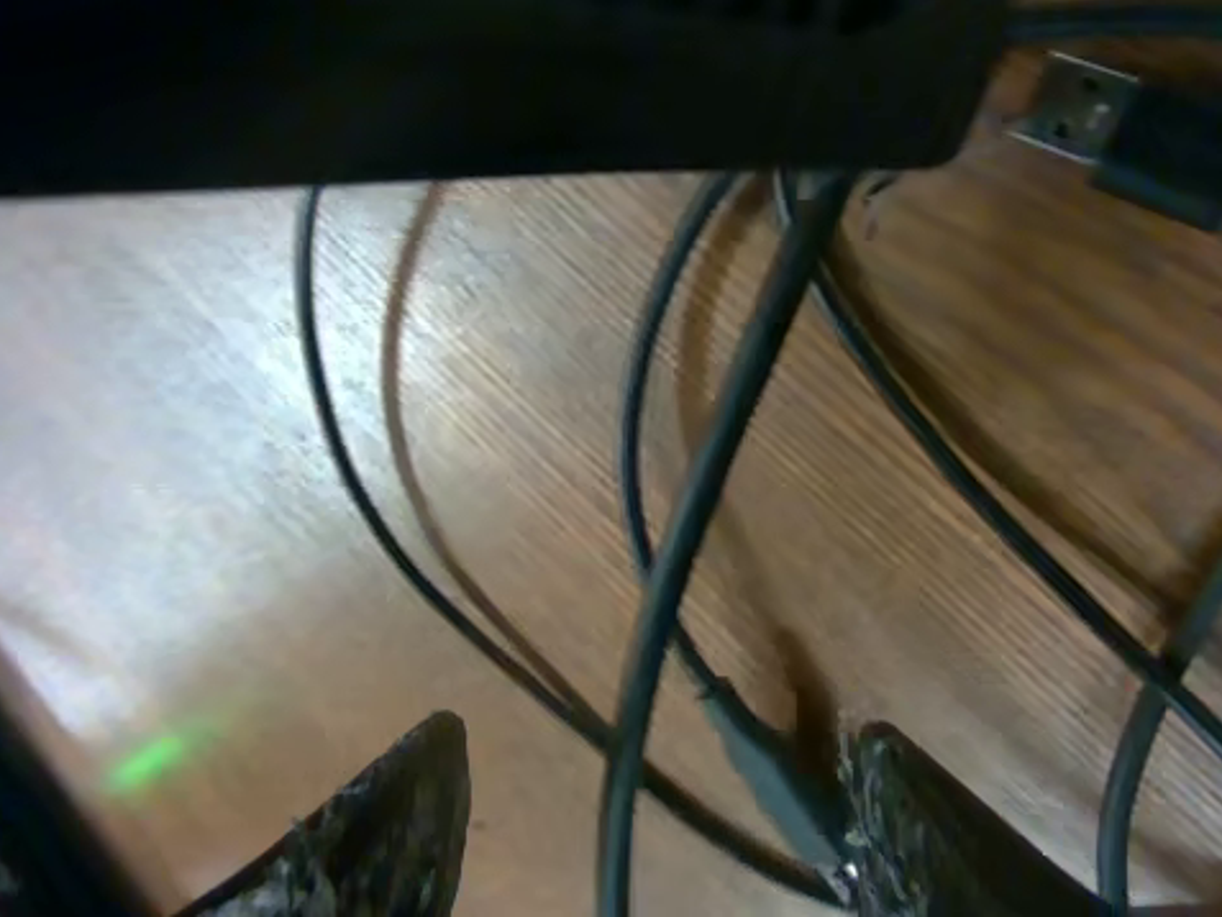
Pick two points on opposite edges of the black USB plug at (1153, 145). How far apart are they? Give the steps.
Real span: about 1.5 cm
Edges: (1140, 202), (1167, 90)
Apparent span = sqrt((1167 - 1140)^2 + (202 - 90)^2) = 115 px
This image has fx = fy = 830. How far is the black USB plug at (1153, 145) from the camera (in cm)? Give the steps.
Distance from the camera = focal length * real span / apparent span = 830 * 1.5 / 115 = 10.8 cm
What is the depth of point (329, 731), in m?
0.216
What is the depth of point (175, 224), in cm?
20.7
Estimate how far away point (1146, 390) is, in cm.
11.7
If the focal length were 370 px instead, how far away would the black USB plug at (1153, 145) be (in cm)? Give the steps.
Distance from the camera = focal length * real span / apparent span = 370 * 1.5 / 115 = 4.8 cm
